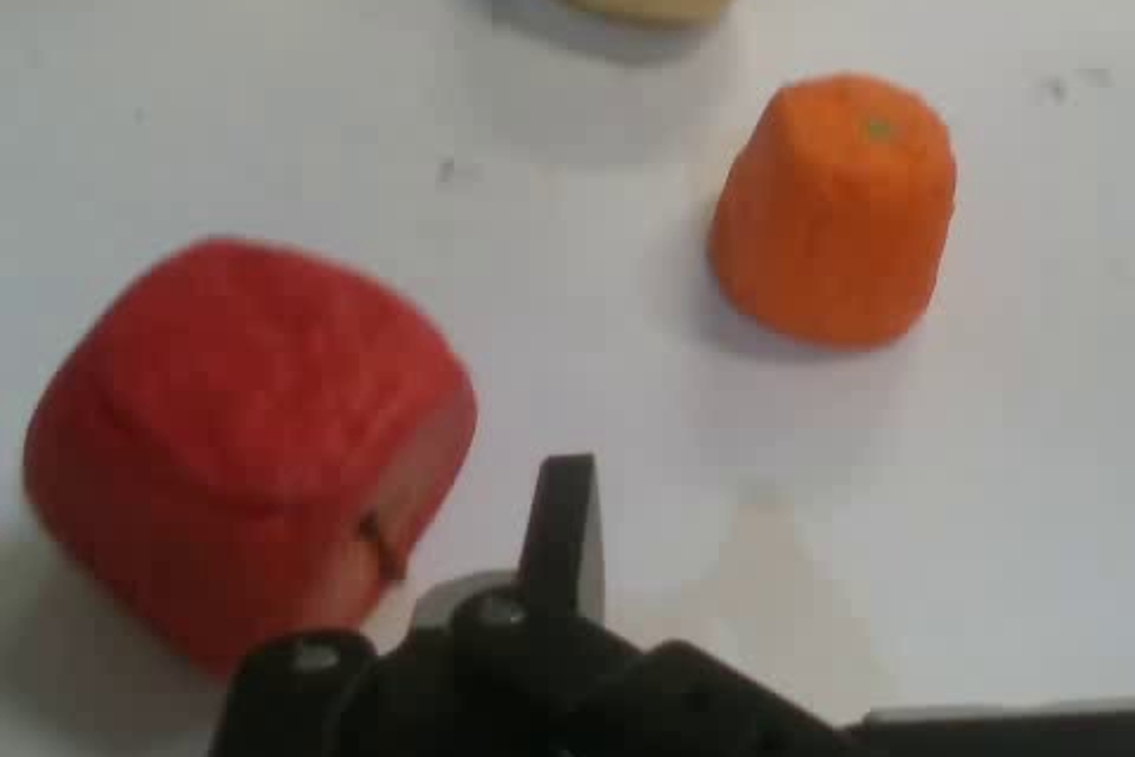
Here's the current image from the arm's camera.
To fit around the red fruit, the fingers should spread 3 inches.
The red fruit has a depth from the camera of 9 inches.
